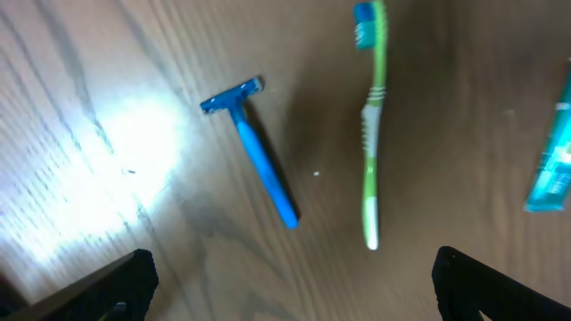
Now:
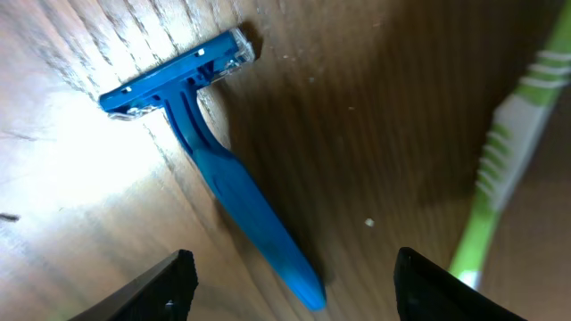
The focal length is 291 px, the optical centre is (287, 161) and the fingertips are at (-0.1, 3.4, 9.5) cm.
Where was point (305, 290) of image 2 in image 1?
[284, 209]
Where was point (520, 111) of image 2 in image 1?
[369, 109]
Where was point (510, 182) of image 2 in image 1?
[373, 140]
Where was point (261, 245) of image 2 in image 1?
[262, 176]
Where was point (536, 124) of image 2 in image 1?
[377, 114]
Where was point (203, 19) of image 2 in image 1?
[242, 75]
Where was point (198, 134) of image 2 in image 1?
[240, 116]
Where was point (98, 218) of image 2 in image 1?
[177, 172]
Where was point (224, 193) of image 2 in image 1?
[247, 144]
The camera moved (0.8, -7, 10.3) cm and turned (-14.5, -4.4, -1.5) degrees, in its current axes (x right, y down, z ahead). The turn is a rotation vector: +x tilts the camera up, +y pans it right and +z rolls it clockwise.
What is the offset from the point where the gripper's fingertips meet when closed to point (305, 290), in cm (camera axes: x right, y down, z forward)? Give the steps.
Same point in image 1: (284, 209)
Lens distortion: small
With the camera's turn undone = (284, 209) rotated by (14.5, 4.4, 1.5) degrees = (306, 135)
Disparity in y = 135 − 290 = -155 px
Pixels from centre = 135 − 161 = -26 px
Depth = (focal length × move down − pixels from centre × move ahead) ÷ disparity = (291 × (-7) − (-26) × 10.3) ÷ (-155) = (-2037 − (-267.8)) ÷ (-155) = -1769.2 ÷ (-155) = 11.4 cm
Right of the camera = (x − centre x) × depth ÷ focal length = (305 − 287) × 11.4 ÷ 291 = 0.7 cm
Down from the camera = (y − centre y) × depth ÷ focal length = (290 − 161) × 11.4 ÷ 291 = 5.1 cm
From the fingertips = (right, down, depth) − fingertips = (0.7, 5.1, 11.4) − (-0.1, 3.4, 9.5) = (0.8, 1.7, 1.9) cm
Between the fingers? no
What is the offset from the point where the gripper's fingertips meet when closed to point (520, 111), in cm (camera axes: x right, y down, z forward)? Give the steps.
Same point in image 1: (369, 109)
Lens distortion: small
With the camera's turn undone = (369, 109) rotated by (14.5, 4.4, 1.5) degrees = (404, 28)
Disparity in x = 404 − 520 = -116 px
Pixels from centre = 404 − 287 = 117 px
Depth = (focal length × move right − pixels from centre × move ahead) ÷ disparity = (291 × 0.8 − 117 × 10.3) ÷ (-116) = (232.8 − 1205.1) ÷ (-116) = -972.3 ÷ (-116) = 8.4 cm
Right of the camera = (x − centre x) × depth ÷ focal length = (520 − 287) × 8.4 ÷ 291 = 6.7 cm
Down from the camera = (y − centre y) × depth ÷ focal length = (111 − 161) × 8.4 ÷ 291 = -1.4 cm
From the fingertips = (right, down, depth) − fingertips = (6.7, -1.4, 8.4) − (-0.1, 3.4, 9.5) = (6.8, -4.8, -1.1) cm
Between the fingers? no
